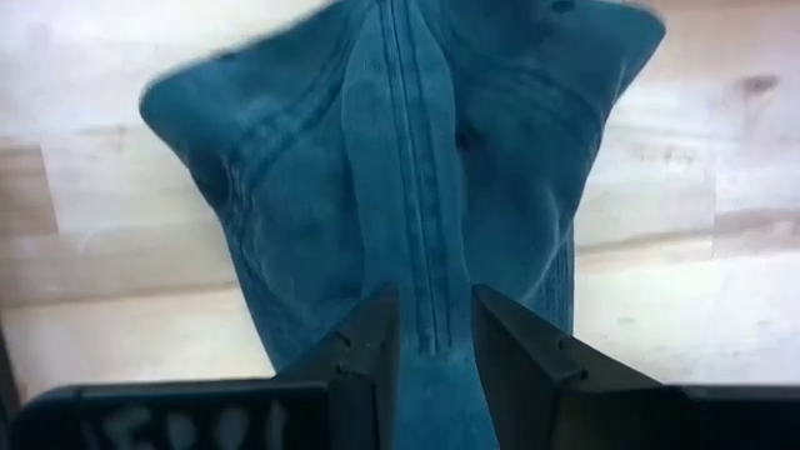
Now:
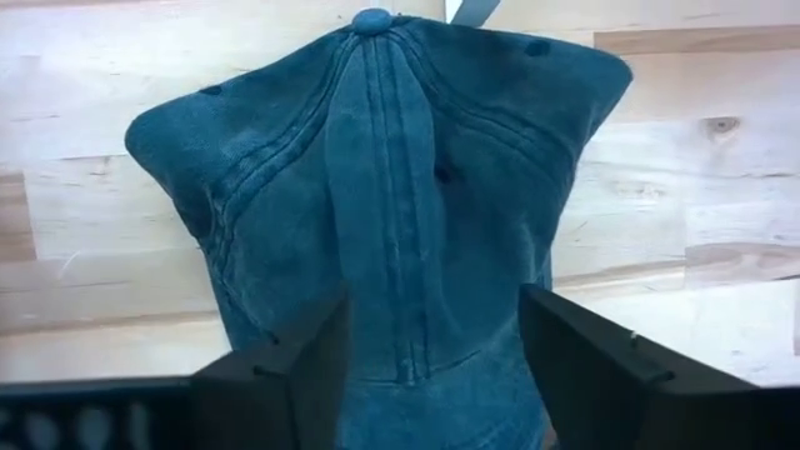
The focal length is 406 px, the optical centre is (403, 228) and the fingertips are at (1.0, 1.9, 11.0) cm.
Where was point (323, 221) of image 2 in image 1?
[341, 188]
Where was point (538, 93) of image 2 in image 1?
[564, 50]
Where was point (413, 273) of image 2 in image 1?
[434, 238]
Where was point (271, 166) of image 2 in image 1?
[288, 133]
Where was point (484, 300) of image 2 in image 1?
[506, 268]
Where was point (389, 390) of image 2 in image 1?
[411, 360]
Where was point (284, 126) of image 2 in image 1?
[300, 92]
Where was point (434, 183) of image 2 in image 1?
[455, 147]
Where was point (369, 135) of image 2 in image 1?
[387, 99]
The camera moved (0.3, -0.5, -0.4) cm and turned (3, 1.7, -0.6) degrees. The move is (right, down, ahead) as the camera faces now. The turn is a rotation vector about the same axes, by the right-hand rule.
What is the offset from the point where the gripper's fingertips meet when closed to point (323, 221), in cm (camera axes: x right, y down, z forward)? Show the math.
Same point in image 1: (341, 188)
Lens distortion: small, but the point shifts too little to triangulate reliably
Depth by eye ≈ 16.0 cm
Right of the camera = (x − centre x) × depth ÷ focal length = (323 − 403) × 16.0 ÷ 406 = -3.2 cm
Down from the camera = (y − centre y) × depth ÷ focal length = (221 − 228) × 16.0 ÷ 406 = -0.3 cm
Offset = (right, down, depth) − fingertips = (-3.2, -0.3, 16.0) − (1.0, 1.9, 11.0) = (-4.2, -2.2, 5.0) cm
Between the fingers? no
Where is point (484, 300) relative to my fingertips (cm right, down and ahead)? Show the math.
Same point in image 1: (506, 268)
Lens distortion: small
With the camera's turn undone = (506, 268) rotated by (-3, -1.7, 0.6) degrees = (493, 290)
Disparity in y = 290 − 300 = -10 px
Pixels from centre = 290 − 228 = 62 px
Depth = (focal length × move down − pixels from centre × move ahead) ÷ disparity = (406 × (-0.5) − 62 × (-0.4)) ÷ (-10) = (-203 − (-24.8)) ÷ (-10) = -178.2 ÷ (-10) = 17.8 cm
Right of the camera = (x − centre x) × depth ÷ focal length = (484 − 403) × 17.8 ÷ 406 = 3.6 cm
Down from the camera = (y − centre y) × depth ÷ focal length = (300 − 228) × 17.8 ÷ 406 = 3.2 cm
Offset = (right, down, depth) − fingertips = (3.6, 3.2, 17.8) − (1.0, 1.9, 11.0) = (2.6, 1.3, 6.8) cm
Between the fingers? no
